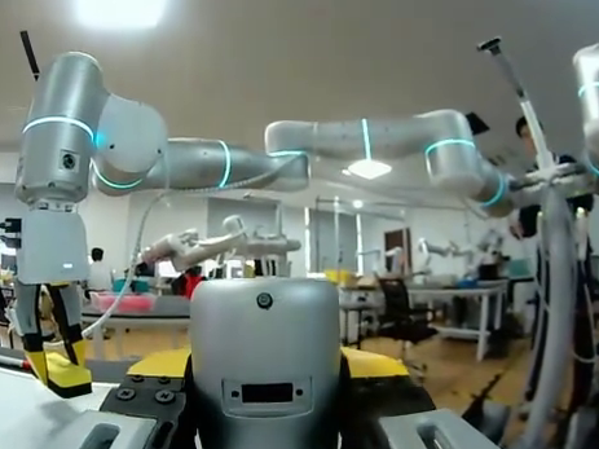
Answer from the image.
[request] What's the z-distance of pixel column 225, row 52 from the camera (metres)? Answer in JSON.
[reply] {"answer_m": 1.85}
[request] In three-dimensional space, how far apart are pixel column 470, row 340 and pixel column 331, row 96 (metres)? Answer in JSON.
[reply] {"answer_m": 3.37}
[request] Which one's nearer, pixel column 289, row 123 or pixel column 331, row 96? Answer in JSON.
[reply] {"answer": "pixel column 289, row 123"}
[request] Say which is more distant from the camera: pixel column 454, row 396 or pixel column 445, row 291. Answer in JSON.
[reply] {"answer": "pixel column 445, row 291"}
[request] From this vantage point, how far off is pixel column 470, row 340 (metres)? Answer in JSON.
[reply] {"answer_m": 2.84}
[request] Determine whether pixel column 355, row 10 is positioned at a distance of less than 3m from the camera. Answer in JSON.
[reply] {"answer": true}
